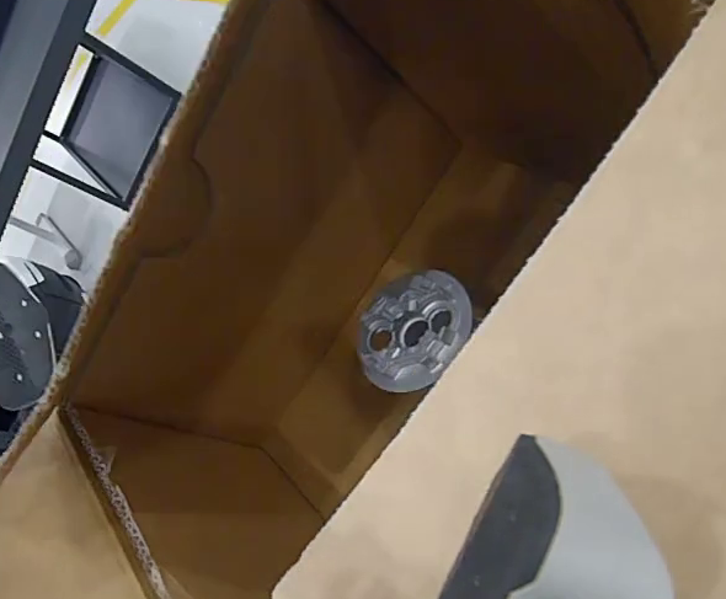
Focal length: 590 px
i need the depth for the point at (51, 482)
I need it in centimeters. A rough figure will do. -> 25 centimeters.
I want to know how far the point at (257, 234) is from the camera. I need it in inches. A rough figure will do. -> 12 inches or so.
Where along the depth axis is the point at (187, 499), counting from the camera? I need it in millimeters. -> Its depth is about 271 millimeters.
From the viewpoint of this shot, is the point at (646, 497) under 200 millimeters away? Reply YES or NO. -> YES
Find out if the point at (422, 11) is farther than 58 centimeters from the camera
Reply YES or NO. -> NO
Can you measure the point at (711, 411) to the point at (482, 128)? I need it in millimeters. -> Roughly 245 millimeters.
